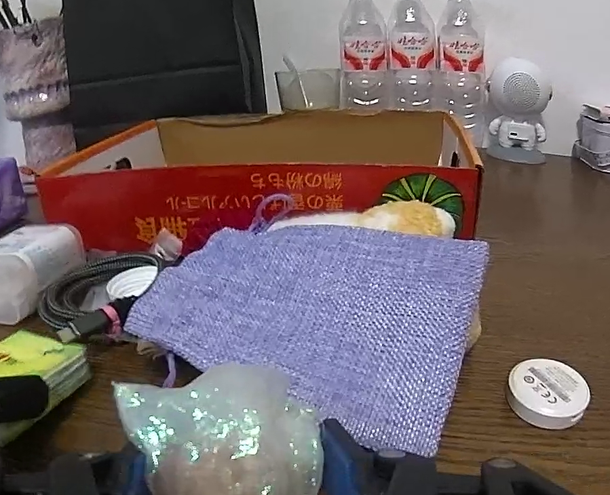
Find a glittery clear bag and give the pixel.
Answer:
(235, 461)

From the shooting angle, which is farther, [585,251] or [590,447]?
[585,251]

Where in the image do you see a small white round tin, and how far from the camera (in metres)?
[547, 393], 0.199 metres

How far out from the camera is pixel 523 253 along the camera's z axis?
352 millimetres

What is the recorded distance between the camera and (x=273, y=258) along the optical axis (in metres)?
0.24

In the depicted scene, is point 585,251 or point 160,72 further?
point 160,72

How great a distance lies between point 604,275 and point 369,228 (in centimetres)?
20.5

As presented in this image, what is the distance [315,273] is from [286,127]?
33.8 centimetres

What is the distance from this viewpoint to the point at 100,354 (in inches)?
10.11

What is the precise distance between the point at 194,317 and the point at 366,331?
0.07 meters

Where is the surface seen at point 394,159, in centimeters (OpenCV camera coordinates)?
(9.6, -9.5, 52.6)

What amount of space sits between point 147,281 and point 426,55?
1.537ft

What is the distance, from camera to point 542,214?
428mm

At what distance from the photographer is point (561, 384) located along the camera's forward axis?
0.20 m

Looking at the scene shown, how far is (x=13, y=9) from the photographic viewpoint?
25.04 inches

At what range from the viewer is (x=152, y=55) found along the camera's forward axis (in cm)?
59.8

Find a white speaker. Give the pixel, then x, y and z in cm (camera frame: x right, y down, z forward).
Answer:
[520,108], at (27.4, -18.1, 58.5)

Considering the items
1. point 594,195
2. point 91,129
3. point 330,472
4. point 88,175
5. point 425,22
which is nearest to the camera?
point 330,472

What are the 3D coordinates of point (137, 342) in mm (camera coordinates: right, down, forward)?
(-90, 51, 259)

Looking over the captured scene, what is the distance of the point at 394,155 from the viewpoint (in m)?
0.53
